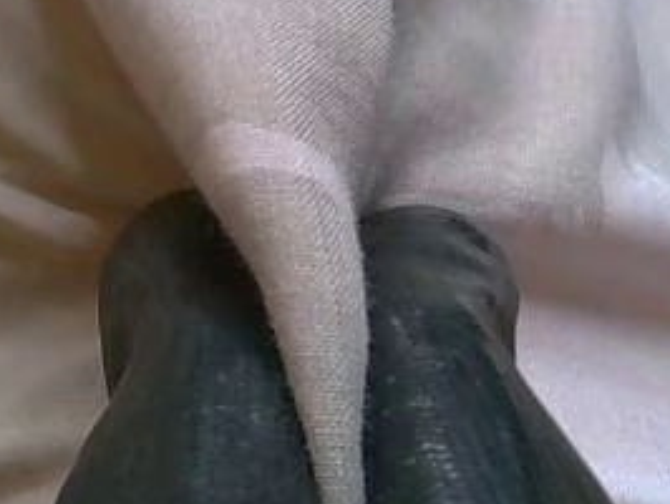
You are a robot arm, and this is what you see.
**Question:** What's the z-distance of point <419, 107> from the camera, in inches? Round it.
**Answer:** 4

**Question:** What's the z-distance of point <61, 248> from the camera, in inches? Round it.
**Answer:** 5

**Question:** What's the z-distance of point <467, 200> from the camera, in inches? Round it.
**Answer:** 4

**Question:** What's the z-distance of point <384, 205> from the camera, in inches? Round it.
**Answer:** 3

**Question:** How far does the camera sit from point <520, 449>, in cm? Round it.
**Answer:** 6

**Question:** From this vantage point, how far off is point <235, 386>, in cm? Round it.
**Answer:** 6

